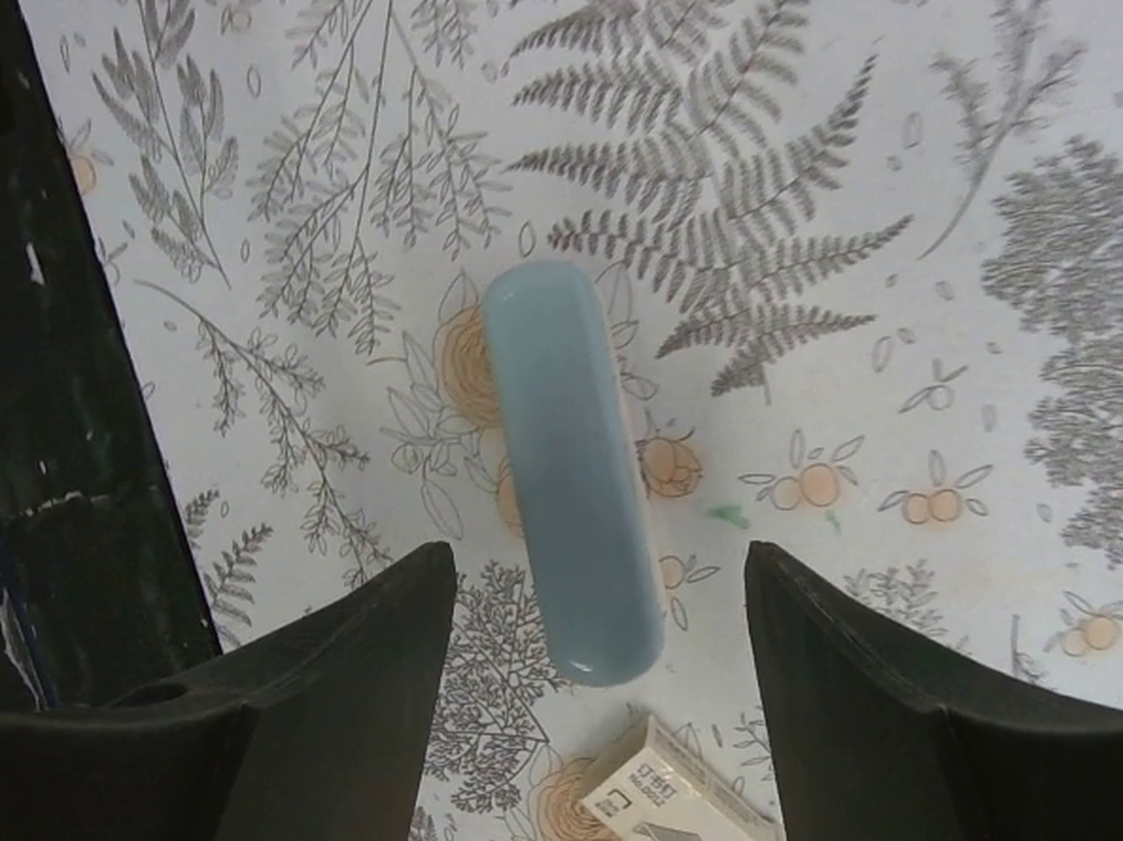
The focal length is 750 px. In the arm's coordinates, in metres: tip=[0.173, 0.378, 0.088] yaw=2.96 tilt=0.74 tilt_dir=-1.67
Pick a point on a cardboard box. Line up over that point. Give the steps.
Cardboard box: pixel (649, 789)
Spot straight below the gripper: (609, 524)
Error right in the image: about 0.011 m
Error up in the image: about -0.085 m
Image right, in the arm's axes = (cos(yaw), sin(yaw)) = (cos(2.96), sin(2.96)) = (-0.984, 0.181)
Image up, in the arm's axes = (-sin(yaw), cos(yaw)) = (-0.181, -0.984)
Move = error right * image right + error up * image up = 0.011 * (-0.984, 0.181) + (-0.085) * (-0.181, -0.984) = (0.005, 0.086) m
Goal = tip + move = (0.173, 0.378) + (0.005, 0.086) = (0.178, 0.464) m
Length of the move = sqrt(0.005^2 + 0.086^2) = 0.086 m
Already lined up (within 0.02 m)? 0.086 >= 0.02, so no
